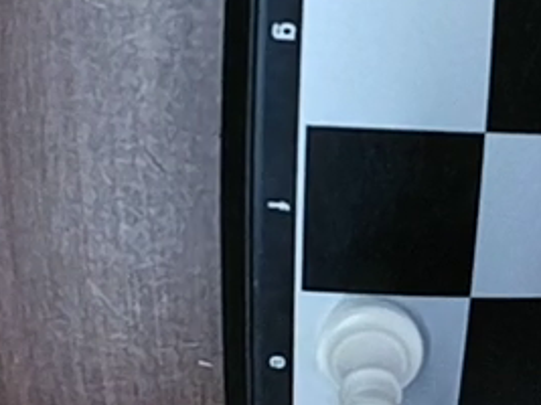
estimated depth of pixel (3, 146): 14.7 cm.
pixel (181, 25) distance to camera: 13.4 cm.
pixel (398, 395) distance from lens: 12.8 cm.
